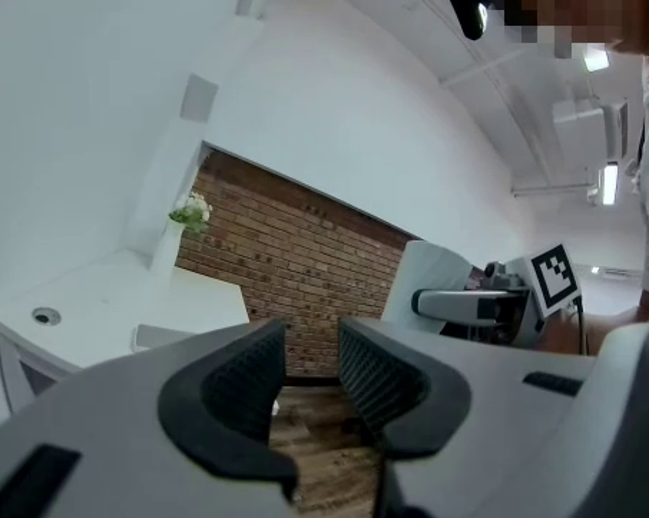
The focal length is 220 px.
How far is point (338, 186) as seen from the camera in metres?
1.286

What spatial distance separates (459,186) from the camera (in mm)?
1852

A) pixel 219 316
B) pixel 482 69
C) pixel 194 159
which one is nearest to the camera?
pixel 219 316

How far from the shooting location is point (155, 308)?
533 mm

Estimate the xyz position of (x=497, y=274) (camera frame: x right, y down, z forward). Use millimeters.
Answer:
(194, 24, 211)

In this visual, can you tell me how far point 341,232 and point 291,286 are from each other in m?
0.511

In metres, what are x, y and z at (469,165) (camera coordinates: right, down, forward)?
(1.543, -0.928, 1.902)

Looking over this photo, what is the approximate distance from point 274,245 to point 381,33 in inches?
76.91

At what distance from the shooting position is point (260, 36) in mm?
835

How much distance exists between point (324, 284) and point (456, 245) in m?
1.383

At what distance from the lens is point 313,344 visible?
5.218 feet

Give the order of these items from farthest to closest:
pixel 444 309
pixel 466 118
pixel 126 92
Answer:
pixel 466 118 → pixel 126 92 → pixel 444 309

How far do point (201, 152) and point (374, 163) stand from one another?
1101 mm

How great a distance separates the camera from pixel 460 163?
5.979 ft

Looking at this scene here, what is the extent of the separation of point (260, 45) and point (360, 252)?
1.557 metres

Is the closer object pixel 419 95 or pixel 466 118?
pixel 419 95

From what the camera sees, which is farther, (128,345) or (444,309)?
(128,345)

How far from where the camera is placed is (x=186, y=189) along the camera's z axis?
988 mm

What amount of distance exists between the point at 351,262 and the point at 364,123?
997 mm

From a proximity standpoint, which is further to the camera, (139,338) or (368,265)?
(368,265)

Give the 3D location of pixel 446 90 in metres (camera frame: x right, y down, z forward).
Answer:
(1.271, -1.636, 1.613)

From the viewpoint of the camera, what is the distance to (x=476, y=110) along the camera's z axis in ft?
5.782

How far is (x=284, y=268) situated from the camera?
1.382 m
